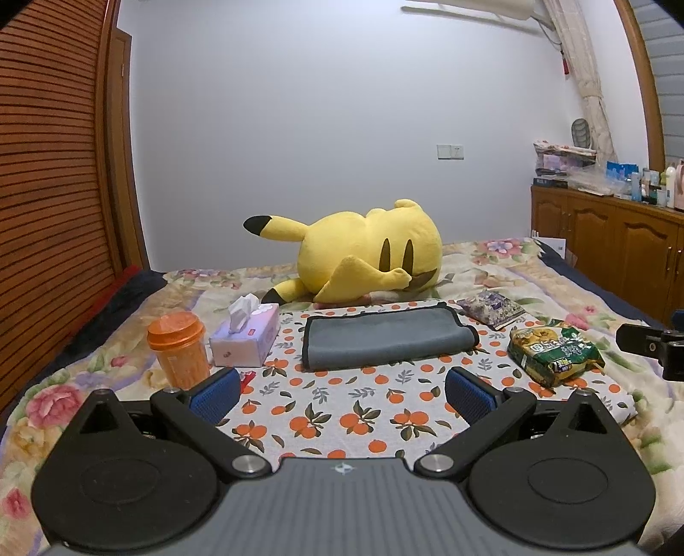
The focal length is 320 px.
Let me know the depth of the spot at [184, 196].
About 170 centimetres.
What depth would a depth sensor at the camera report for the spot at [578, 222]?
I'd estimate 137 centimetres.
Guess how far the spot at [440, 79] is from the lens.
154 centimetres or so.
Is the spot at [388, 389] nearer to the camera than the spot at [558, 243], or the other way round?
the spot at [388, 389]
